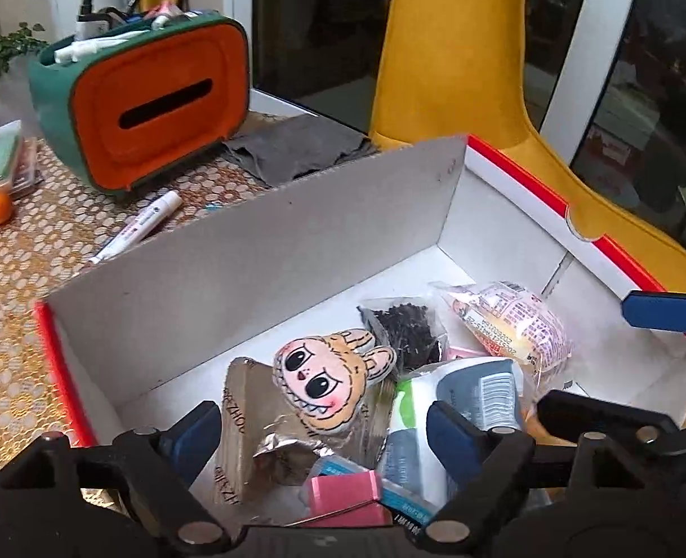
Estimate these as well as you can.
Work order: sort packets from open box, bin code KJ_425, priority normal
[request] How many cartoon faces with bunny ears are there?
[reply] Just one
[request] I'd like to know which is nearer the camera: the doll at (326, 380) or the marker at (139, 225).
[reply] The doll.
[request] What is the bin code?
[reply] KJ_425
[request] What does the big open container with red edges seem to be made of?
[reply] Cardboard
[request] In terms of distance to the camera, which is greater: the pink snack bag at (509, 321) or the pink block at (344, 499)?
[reply] The pink snack bag.
[request] Less than 24in from the camera: is that where the black packet at (405, 327) is? Write 1 for yes and 0 for no.
[reply] 1
[request] Range to the box at (239, 270) in inches?
[reply] 9in.
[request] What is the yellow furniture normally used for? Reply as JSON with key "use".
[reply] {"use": "sitting on"}
